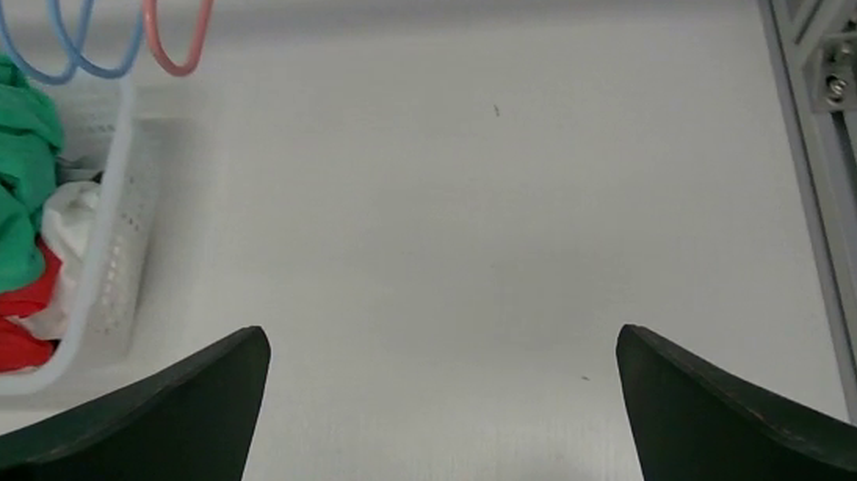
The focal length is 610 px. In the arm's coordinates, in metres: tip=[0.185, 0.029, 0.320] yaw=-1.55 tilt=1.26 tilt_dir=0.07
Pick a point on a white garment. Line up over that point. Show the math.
White garment: at (69, 210)
Where the gripper would land: (514, 452)
Gap right in the picture ~ -0.337 m
Gap up in the picture ~ 0.182 m
Picture right, in the arm's axes = (cos(yaw), sin(yaw)) = (cos(-1.55), sin(-1.55)) = (0.021, -1.000)
Picture up, in the arm's axes = (-sin(yaw), cos(yaw)) = (1.000, 0.021)
Move = gap right * picture right + gap up * picture up = -0.337 * (0.021, -1.000) + 0.182 * (1.000, 0.021) = (0.175, 0.341) m
Goal = tip + move = (0.185, 0.029) + (0.175, 0.341) = (0.360, 0.370) m
Length of the move = sqrt(0.175**2 + 0.341**2) = 0.383 m
Already lined up (within 0.02 m)? 0.383 >= 0.02, so no
